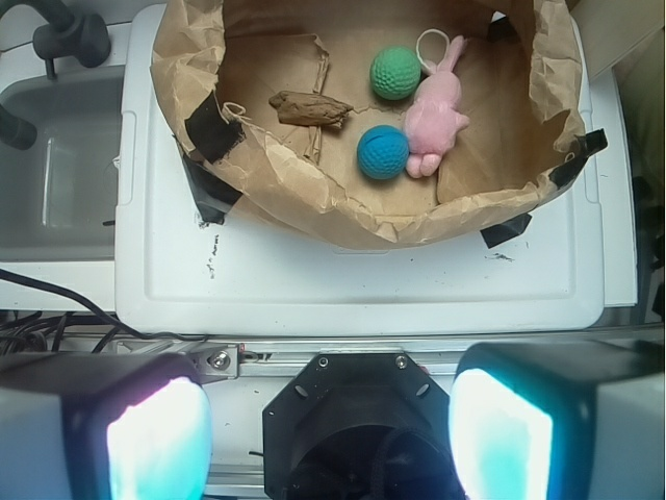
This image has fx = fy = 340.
Input: If the wood chip near column 309, row 109 is going to bump into the pink plush rabbit by moving sideways, it has to move which way in the picture, right or left?
Output: right
Input: Would turning the camera to the left make the pink plush rabbit drift toward the edge of the frame?
Output: yes
